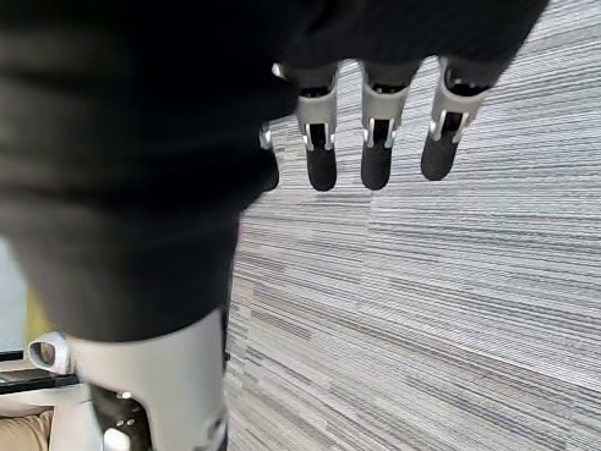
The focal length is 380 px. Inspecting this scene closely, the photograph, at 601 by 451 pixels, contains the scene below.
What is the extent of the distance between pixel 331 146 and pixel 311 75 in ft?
0.319

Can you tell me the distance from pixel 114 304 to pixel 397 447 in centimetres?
81.6

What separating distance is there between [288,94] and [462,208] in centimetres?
67.9

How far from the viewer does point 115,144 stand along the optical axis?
0.046 metres

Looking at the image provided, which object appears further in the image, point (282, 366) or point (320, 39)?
point (282, 366)

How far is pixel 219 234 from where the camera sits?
61mm

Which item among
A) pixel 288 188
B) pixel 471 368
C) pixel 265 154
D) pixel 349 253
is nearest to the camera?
pixel 265 154

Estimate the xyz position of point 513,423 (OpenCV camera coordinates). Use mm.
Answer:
(331, 308, 574)

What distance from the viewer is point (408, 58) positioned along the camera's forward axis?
7.4 cm

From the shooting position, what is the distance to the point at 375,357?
2.558 feet

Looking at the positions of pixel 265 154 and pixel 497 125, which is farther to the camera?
pixel 497 125

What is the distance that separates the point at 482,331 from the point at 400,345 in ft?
0.542

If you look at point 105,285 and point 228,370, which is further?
point 228,370

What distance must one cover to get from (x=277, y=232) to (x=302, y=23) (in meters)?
1.002

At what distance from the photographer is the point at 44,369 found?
1010 millimetres

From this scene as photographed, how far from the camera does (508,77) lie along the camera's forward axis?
0.648m

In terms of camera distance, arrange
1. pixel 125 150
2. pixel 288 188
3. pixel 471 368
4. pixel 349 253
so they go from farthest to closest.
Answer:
pixel 288 188, pixel 349 253, pixel 471 368, pixel 125 150

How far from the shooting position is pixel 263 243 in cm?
109.7

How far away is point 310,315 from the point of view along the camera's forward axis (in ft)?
3.052

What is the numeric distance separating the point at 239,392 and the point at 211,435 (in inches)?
45.45

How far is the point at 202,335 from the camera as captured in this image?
2.45 inches

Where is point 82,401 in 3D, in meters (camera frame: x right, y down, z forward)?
(-0.694, 0.562, 1.189)

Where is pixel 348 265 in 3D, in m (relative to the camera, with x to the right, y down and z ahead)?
(0.108, 0.091, 0.858)
